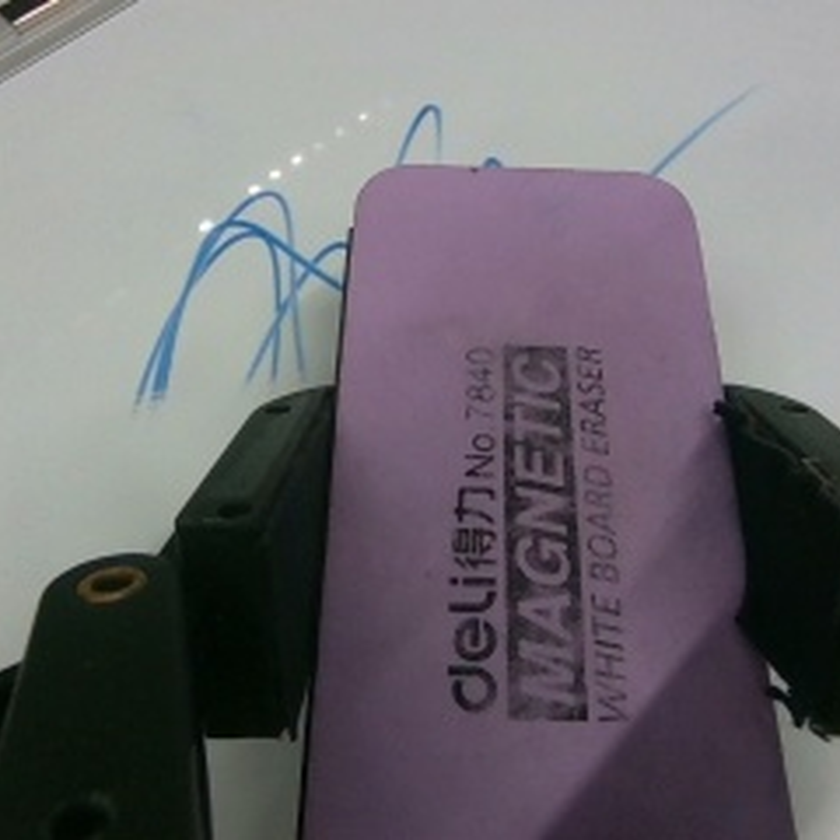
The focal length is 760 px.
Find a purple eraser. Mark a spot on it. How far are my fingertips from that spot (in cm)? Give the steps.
Where the fingertips would meet: pixel (519, 471), depth ≈ 11.4 cm
Purple eraser: pixel (544, 708), depth ≈ 7.4 cm
Ahead = object depth − fingertip depth = 7.4 − 11.4 = -4.0 cm
Right of the fingertips ≈ -0.1 cm
Down from the fingertips ≈ 2.1 cm
Distance = √(ahead² + right² + down²) = √((-4.0)² + (-0.1)² + 2.1²) = 4.5 cm
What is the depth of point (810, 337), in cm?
13.4
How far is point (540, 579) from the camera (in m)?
0.080
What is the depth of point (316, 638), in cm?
7.9
